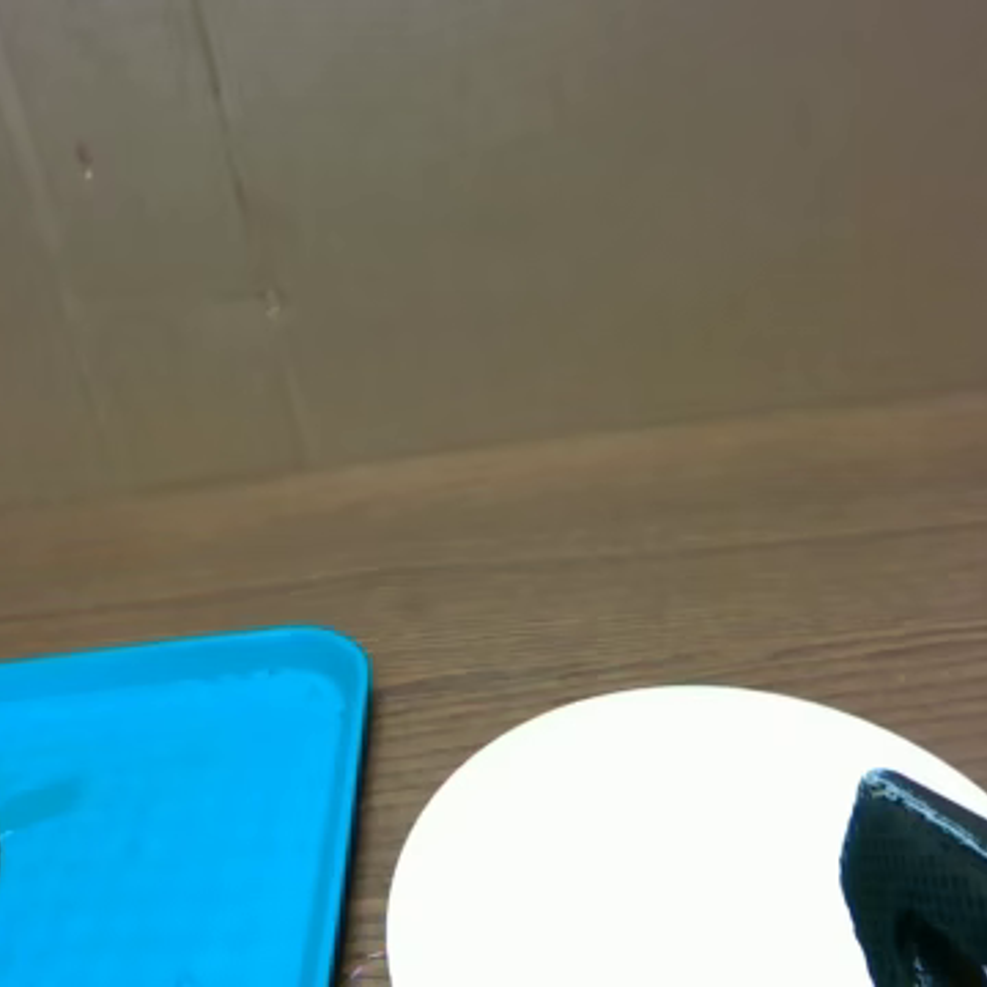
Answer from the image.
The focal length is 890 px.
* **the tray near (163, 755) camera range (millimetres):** 386
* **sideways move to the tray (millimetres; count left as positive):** 111
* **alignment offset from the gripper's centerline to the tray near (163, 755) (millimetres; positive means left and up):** (111, -194)
